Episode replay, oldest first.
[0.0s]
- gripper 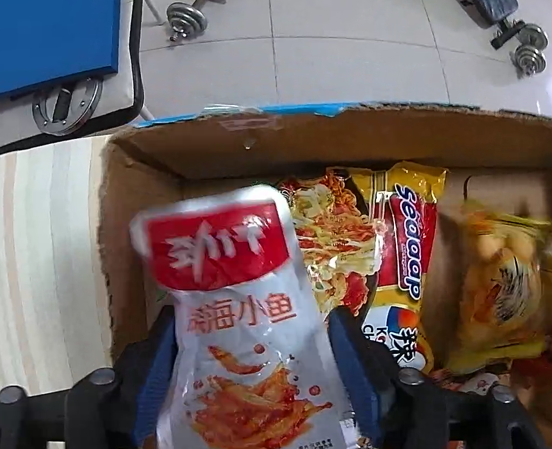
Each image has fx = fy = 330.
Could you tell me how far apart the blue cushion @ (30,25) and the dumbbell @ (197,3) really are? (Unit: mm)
656 mm
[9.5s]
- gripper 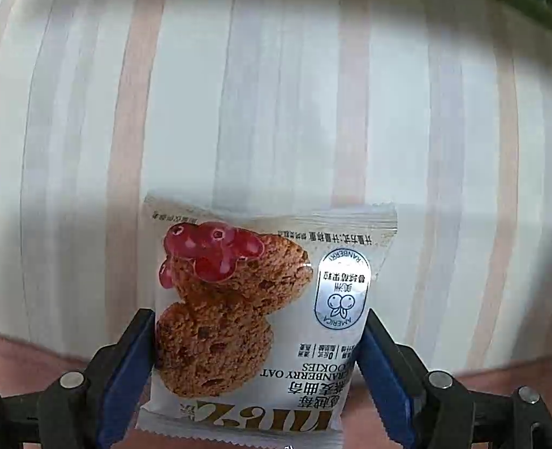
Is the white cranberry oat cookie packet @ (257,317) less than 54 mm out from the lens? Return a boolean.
false
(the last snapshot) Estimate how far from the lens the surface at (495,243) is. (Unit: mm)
101 mm
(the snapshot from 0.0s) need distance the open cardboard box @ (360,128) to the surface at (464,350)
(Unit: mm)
180 mm
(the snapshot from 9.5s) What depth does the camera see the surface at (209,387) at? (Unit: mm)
101 mm
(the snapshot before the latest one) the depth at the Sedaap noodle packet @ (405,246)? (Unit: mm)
179 mm
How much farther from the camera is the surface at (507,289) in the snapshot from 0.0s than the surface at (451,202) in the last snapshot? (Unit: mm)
72 mm
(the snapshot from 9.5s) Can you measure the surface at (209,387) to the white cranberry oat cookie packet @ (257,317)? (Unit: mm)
31 mm
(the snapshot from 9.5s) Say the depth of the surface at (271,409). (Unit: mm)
103 mm
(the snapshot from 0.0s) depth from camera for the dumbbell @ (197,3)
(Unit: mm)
900 mm
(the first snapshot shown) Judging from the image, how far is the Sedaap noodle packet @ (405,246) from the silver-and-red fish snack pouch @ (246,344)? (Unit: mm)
113 mm
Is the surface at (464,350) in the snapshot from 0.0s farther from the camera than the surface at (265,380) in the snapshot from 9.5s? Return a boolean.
true
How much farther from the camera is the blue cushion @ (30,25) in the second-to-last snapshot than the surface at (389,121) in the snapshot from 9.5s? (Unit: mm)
299 mm
